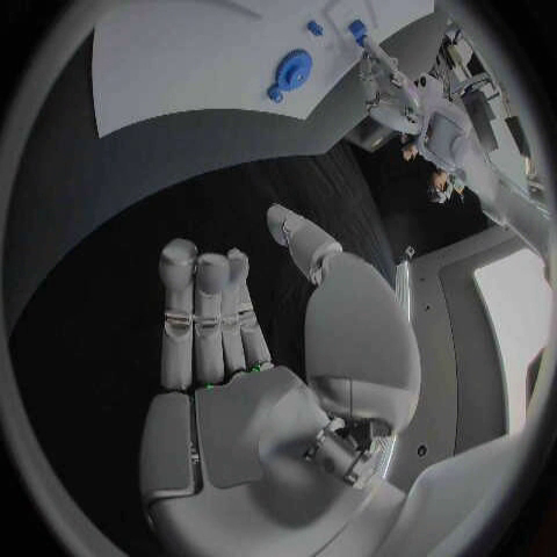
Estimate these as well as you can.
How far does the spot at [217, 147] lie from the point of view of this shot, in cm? 24.3 cm
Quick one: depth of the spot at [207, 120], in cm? 17.0 cm
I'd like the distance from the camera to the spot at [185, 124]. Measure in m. 0.152 m
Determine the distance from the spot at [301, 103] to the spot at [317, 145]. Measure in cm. 37.5 cm
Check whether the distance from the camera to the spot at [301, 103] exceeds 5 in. yes
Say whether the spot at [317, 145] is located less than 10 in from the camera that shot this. no
